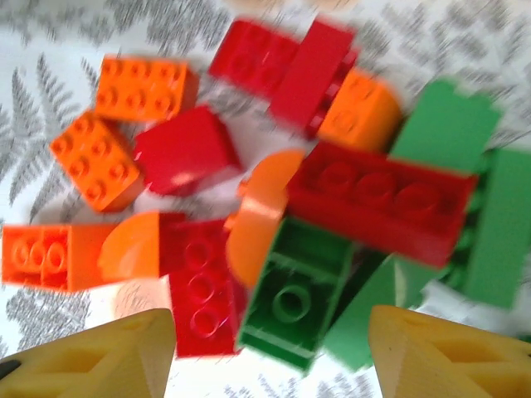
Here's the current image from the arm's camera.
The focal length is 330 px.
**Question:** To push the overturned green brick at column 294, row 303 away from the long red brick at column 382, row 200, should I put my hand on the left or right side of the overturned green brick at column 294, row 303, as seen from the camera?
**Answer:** Right

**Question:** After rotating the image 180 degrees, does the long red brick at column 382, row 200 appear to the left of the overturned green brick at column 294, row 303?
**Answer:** Yes

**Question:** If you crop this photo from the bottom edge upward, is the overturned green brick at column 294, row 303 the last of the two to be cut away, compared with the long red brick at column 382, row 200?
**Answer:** No

